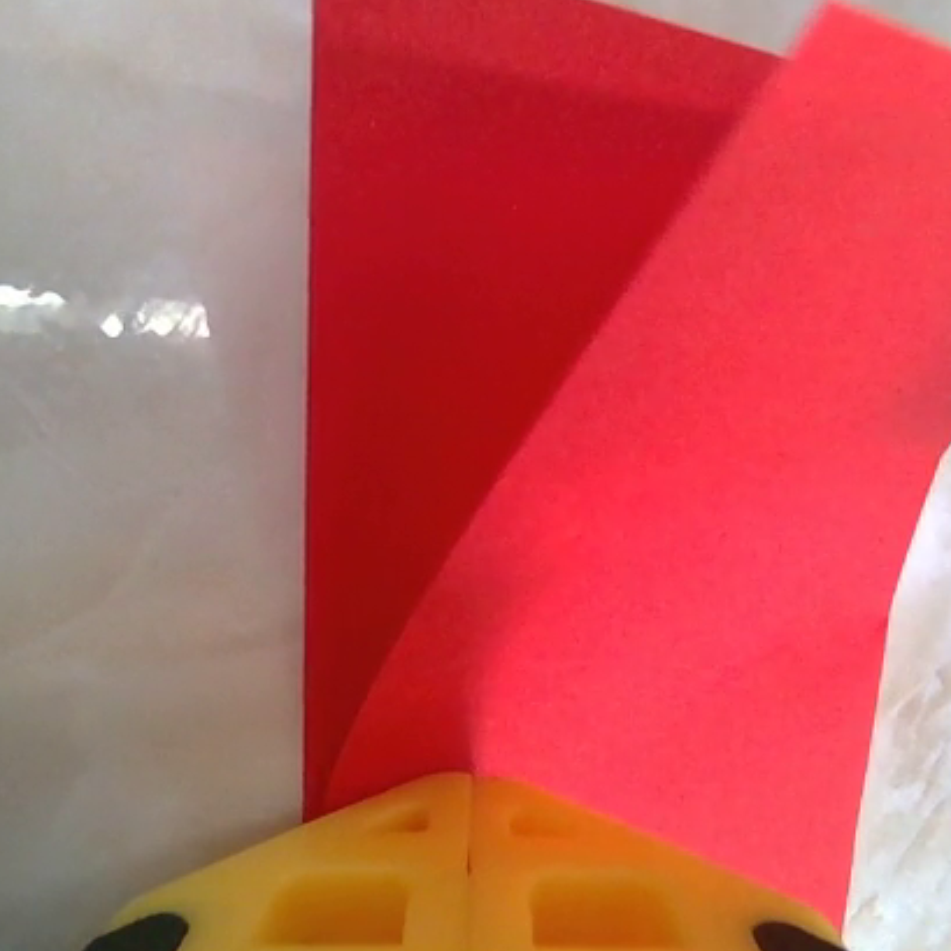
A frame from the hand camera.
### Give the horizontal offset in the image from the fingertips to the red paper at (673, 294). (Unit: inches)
right: 0.8 in

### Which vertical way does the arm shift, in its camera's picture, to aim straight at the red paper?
up

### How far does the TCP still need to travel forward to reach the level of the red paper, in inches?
approximately 1.0 in

